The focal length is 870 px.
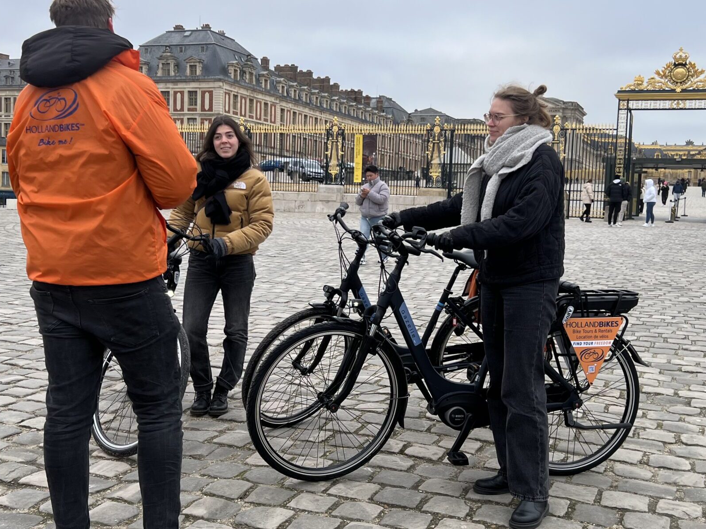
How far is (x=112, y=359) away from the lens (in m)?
4.17

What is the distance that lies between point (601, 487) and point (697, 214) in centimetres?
3440

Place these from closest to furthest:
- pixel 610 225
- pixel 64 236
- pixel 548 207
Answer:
pixel 64 236 → pixel 548 207 → pixel 610 225

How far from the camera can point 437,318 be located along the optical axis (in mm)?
4547

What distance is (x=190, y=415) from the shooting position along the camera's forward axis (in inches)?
198

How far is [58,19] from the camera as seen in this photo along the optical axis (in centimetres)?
264

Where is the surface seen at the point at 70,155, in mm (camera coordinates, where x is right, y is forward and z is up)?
(-843, 2607, 324)

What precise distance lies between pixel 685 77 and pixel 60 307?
88.7 ft

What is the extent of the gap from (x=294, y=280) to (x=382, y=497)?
745 centimetres

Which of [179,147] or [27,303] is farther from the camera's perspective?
[27,303]

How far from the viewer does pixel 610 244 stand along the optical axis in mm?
18124

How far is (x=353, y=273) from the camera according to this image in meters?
4.18

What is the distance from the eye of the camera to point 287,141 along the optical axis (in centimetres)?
3334

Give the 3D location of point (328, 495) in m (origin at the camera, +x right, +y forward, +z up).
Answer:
(-0.11, 3.84, -1.02)

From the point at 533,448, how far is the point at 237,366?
6.78 ft

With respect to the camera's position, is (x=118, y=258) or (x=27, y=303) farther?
(x=27, y=303)

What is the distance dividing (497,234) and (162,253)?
1.29 metres

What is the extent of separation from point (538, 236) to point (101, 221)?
1.75 m

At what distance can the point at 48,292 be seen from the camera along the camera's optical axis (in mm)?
2720

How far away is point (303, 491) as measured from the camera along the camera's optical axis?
3.89 meters

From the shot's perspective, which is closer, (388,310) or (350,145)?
(388,310)

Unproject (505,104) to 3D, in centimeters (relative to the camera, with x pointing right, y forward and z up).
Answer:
(62, 356, 66)

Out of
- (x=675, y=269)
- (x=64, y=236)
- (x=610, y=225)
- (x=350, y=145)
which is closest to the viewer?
(x=64, y=236)
